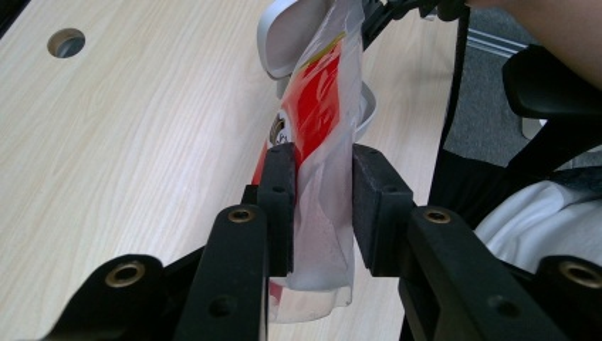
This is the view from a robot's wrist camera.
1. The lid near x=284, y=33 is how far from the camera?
248 mm
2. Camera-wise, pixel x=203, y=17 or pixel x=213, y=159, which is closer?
Pixel x=213, y=159
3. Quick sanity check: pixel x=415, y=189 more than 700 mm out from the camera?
No
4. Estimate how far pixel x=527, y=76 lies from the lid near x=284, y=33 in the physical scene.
303 mm
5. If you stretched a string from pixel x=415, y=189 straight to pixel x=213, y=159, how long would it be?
245 mm
